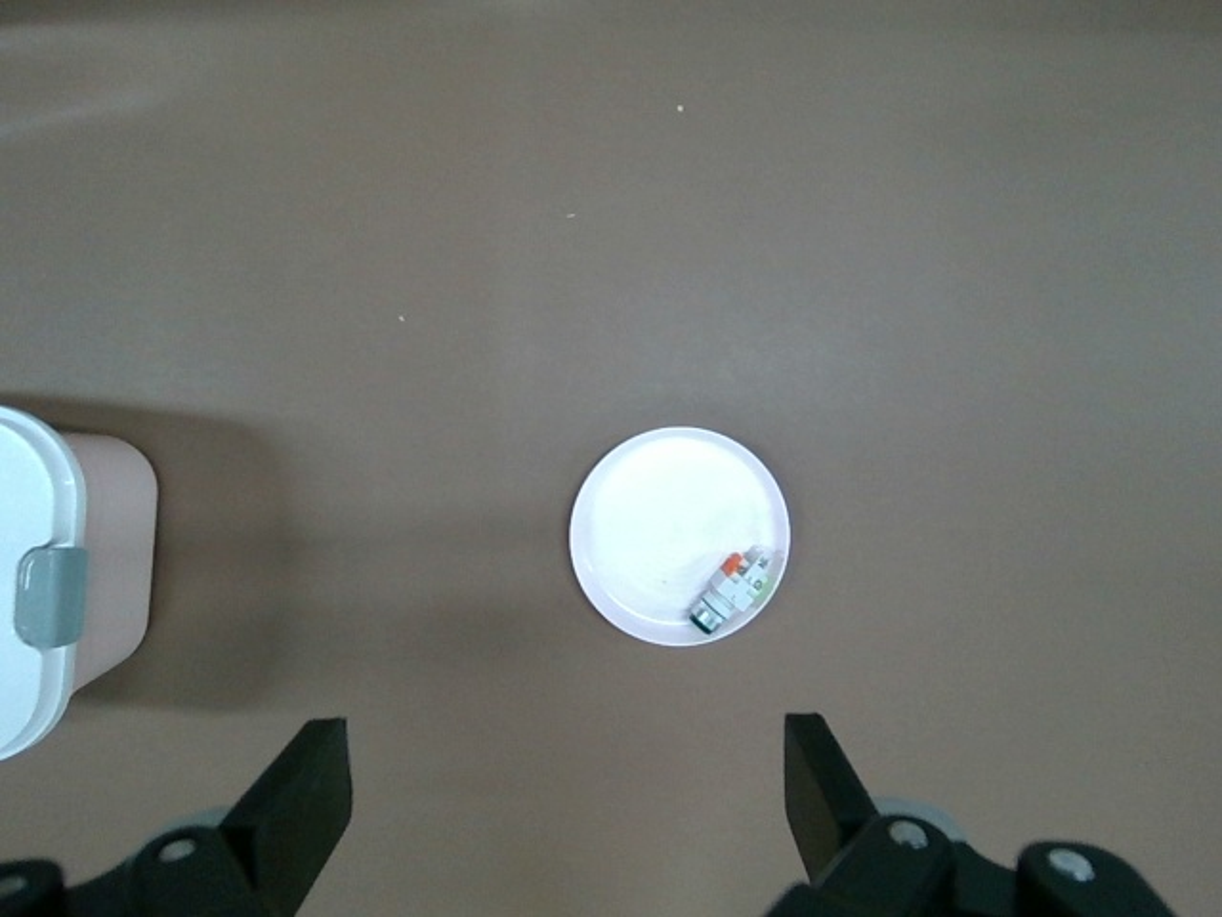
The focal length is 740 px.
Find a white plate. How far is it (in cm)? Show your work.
Pixel: (676, 497)
Endpoints: (569, 536), (789, 536)
Apparent size = 789 - 569 = 220 px
Real size ≈ 18.6 cm
Depth = focal length · real size / apparent size = 740 · 18.6 / 220 = 62.6 cm
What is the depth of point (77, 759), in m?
0.636
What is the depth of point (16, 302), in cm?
61.9
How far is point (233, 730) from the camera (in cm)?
63.8
